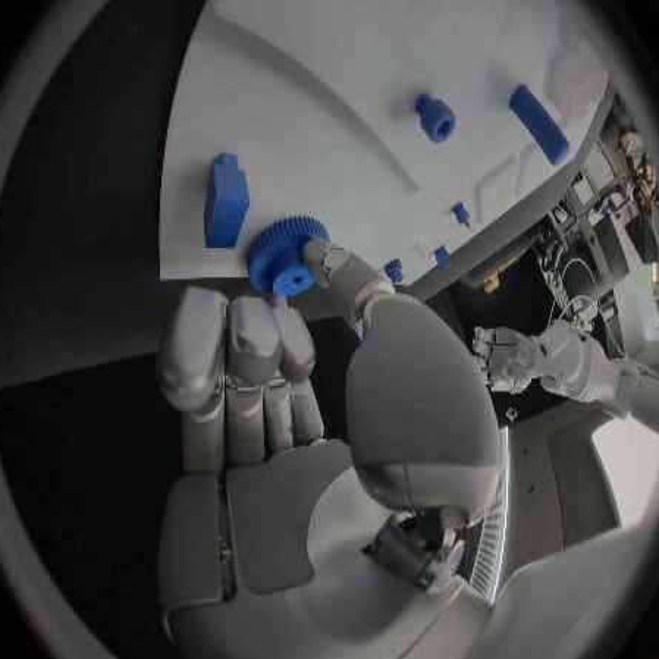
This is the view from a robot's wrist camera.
Can you tell me which is farther away, the gear near [285, 257] or the blue block near [226, 200]?
the gear
I want to know how far the spot at pixel [452, 259] is from the camera.
14.4 inches
Please compute the straight-line distance between the spot at pixel [209, 441] and the spot at pixel [187, 197].
3.6 inches
